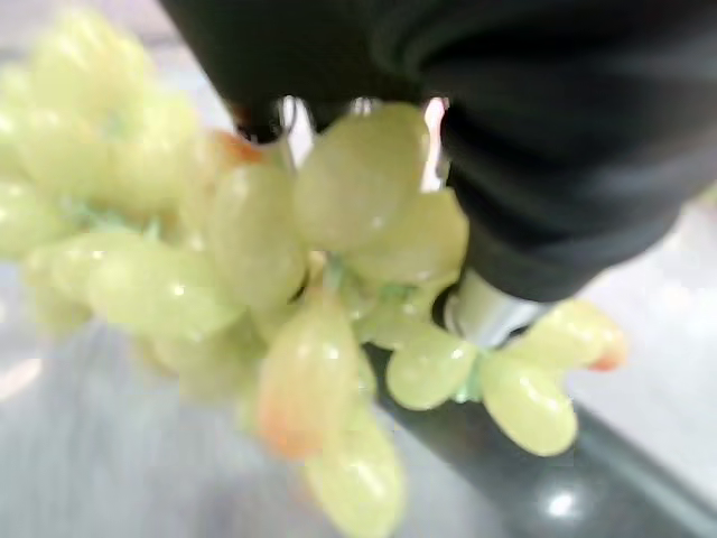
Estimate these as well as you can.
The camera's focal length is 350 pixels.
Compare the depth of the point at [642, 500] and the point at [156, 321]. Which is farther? The point at [642, 500]
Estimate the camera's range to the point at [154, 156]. 106 millimetres
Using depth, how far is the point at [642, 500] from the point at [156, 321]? 206 millimetres
